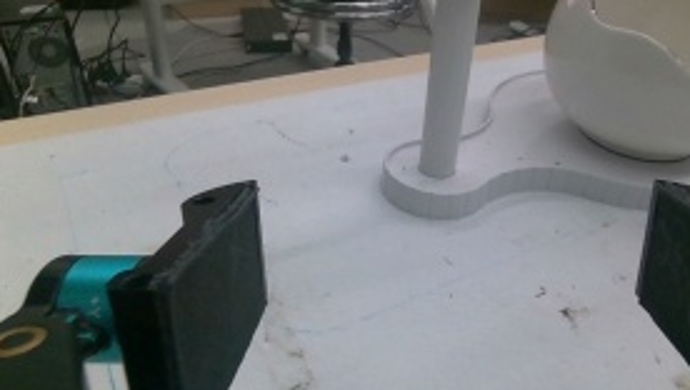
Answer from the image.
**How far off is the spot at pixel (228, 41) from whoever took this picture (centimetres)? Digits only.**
222.2

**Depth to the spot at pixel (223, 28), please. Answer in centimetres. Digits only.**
232.4

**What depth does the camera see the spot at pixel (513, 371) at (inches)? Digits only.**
7.9

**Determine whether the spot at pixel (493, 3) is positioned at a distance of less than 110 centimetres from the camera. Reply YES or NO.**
NO

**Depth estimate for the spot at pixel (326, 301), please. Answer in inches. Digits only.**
9.1

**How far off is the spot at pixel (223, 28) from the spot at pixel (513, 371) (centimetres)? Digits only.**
232.0

